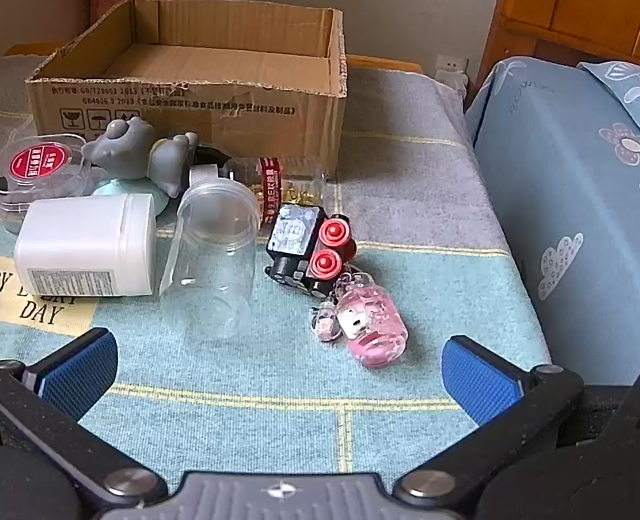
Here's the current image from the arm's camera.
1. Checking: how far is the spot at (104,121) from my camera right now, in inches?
14.1
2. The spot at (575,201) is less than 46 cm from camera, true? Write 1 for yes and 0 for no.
0
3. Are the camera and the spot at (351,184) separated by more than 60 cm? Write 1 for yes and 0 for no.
0
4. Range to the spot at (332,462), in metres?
0.241
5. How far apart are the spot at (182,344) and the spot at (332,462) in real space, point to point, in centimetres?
10.8
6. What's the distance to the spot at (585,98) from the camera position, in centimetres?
90.1
